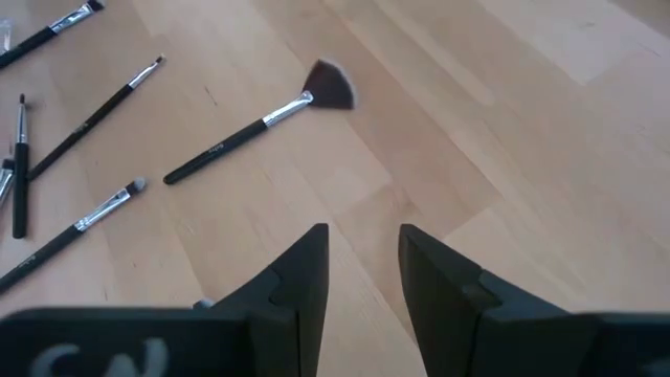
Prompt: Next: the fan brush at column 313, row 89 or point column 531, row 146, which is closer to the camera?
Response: Point column 531, row 146.

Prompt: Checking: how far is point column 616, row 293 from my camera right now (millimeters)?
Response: 182 mm.

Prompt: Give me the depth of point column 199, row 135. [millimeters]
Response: 259 mm.

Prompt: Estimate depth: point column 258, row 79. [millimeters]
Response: 271 mm.

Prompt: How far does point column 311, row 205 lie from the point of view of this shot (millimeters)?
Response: 225 mm.

